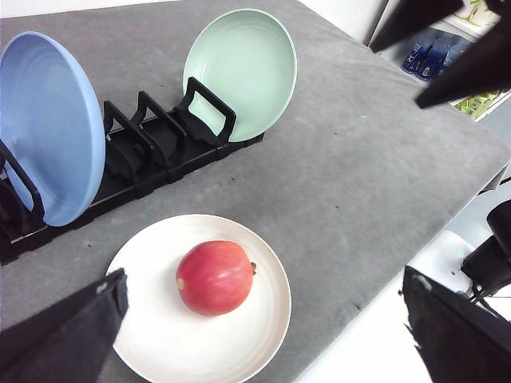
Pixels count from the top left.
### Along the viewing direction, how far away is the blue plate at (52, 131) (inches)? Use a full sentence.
Seen from the camera, the blue plate at (52, 131) lies at a depth of 16 inches.

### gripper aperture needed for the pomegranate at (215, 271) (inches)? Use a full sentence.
For the pomegranate at (215, 271), the width is 3 inches.

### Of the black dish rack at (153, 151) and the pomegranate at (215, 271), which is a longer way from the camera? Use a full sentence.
Of the black dish rack at (153, 151) and the pomegranate at (215, 271), the more distant from the viewpoint is the black dish rack.

